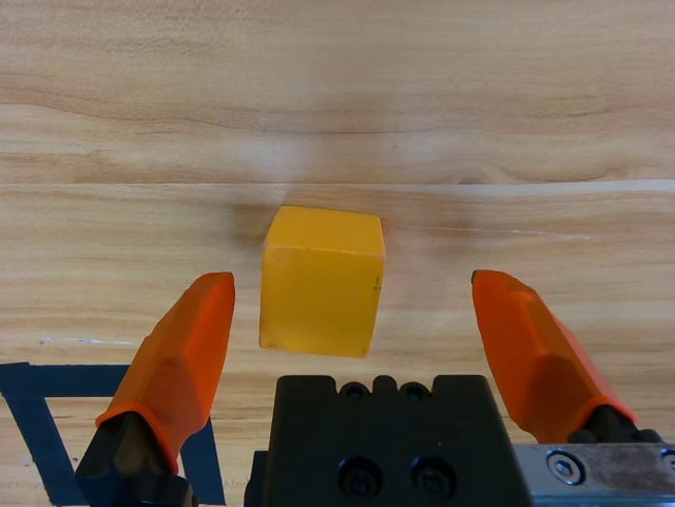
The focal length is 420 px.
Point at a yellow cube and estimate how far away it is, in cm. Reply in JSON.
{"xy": [320, 280], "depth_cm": 13.1}
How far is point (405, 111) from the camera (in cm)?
14.6
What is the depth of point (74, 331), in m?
0.187
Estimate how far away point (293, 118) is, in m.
0.147
